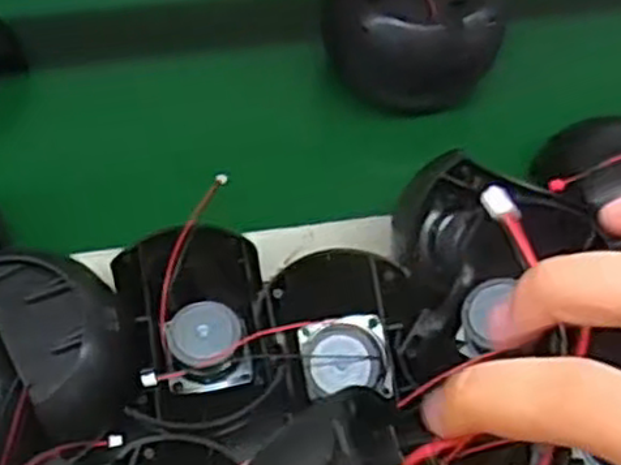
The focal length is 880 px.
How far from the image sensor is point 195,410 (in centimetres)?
52.4

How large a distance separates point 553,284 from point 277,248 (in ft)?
1.413

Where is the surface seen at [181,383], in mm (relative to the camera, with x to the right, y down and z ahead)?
(-78, 91, 527)

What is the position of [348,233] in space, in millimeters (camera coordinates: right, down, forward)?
(26, 1, 601)

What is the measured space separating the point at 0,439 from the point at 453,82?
15.20 inches

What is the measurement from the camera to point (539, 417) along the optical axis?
0.176 m

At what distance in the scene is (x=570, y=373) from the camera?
0.175 meters

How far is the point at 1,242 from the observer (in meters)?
0.557

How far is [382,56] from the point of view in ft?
2.018

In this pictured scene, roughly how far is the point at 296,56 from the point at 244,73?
0.151 feet

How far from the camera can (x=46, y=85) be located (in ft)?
2.244

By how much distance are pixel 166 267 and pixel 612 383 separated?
0.382 metres

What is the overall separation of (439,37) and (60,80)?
11.81 inches

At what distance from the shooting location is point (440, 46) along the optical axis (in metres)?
0.608

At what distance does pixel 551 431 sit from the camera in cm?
17.6

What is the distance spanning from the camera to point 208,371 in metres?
0.521

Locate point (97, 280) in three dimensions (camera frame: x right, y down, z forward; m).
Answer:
(-0.128, 0.029, 0.521)
